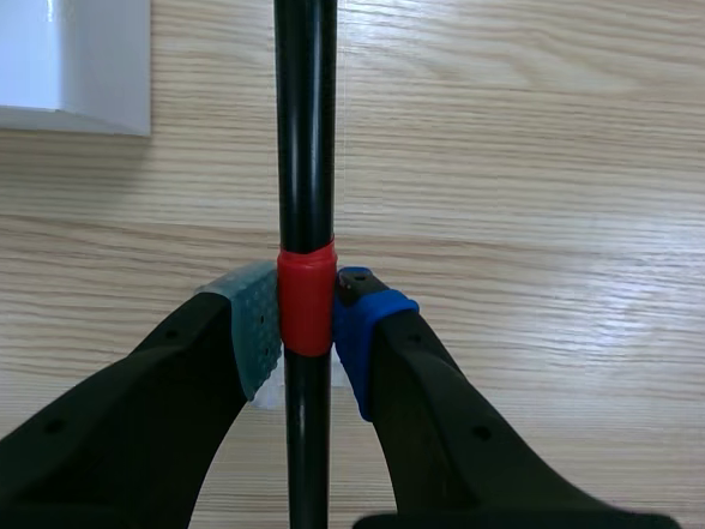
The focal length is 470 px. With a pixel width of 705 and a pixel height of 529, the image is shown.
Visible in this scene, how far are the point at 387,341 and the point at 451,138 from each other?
171 mm

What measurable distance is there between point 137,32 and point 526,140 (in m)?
0.188

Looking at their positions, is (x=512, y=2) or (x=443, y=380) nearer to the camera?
(x=443, y=380)

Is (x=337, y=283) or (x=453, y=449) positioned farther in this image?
(x=337, y=283)

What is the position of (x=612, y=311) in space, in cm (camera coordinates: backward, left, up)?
(-25.9, -14.5, -2.6)

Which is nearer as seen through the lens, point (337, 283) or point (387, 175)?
point (337, 283)

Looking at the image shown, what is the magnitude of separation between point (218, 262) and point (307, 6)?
16.6 cm

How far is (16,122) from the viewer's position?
19.2cm

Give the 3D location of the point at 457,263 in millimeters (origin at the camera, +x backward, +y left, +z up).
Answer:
(-247, -55, 1)

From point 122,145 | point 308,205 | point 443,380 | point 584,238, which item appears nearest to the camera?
point 443,380

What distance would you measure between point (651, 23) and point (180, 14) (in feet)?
0.760

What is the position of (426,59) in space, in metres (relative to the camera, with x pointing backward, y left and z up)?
(-0.229, -0.036, 0.100)

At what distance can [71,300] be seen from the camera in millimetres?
233

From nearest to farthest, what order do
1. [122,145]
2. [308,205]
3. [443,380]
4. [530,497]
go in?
1. [530,497]
2. [443,380]
3. [308,205]
4. [122,145]

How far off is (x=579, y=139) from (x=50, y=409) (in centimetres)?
25.3

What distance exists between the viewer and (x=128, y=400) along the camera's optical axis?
6.9cm

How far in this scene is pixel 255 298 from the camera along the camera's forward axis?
0.109 metres

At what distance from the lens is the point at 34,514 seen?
1.76 inches

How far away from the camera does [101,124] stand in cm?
17.7

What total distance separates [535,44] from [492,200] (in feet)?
0.260

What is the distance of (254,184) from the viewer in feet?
0.760

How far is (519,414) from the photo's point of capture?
0.264 metres

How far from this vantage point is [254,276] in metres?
0.111
